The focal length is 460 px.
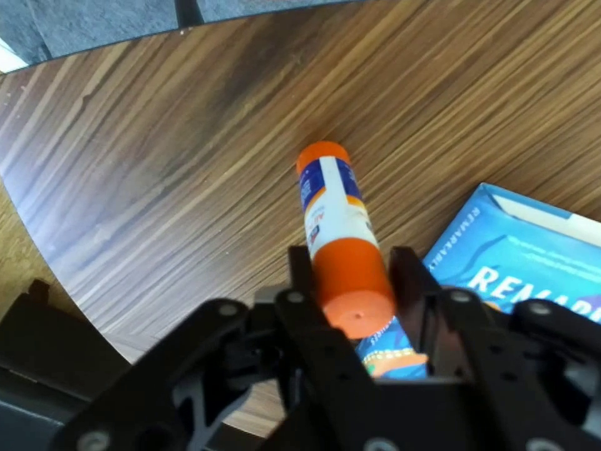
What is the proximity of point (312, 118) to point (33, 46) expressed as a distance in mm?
731

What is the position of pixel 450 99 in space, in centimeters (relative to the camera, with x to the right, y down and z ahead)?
(7.2, -6.0, 22.7)

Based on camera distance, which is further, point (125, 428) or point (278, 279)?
point (278, 279)

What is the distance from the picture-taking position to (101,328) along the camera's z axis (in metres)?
0.303

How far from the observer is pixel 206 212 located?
10.00 inches

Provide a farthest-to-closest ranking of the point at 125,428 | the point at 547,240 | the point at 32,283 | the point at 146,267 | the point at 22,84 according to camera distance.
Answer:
the point at 32,283 > the point at 146,267 > the point at 547,240 > the point at 22,84 > the point at 125,428

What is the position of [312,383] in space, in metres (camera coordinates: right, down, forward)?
(0.002, 0.030, 0.087)

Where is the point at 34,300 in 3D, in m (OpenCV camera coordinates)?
(-0.840, 0.237, 1.395)

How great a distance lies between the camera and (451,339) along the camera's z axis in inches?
4.32

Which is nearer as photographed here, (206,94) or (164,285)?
(206,94)

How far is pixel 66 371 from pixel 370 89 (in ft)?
4.390

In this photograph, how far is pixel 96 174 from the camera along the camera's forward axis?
23.4 cm

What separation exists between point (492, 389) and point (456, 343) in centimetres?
1.9

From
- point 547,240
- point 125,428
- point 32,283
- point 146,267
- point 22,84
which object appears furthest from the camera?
point 32,283

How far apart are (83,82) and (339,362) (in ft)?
0.596

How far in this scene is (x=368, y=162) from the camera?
24.3 cm

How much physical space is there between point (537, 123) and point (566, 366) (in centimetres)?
15.7

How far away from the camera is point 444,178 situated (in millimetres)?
254

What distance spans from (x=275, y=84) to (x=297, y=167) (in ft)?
0.140

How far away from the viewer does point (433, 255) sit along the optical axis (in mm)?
270

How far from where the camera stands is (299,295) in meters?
0.127

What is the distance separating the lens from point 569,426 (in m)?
0.077

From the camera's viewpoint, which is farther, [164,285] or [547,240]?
[164,285]
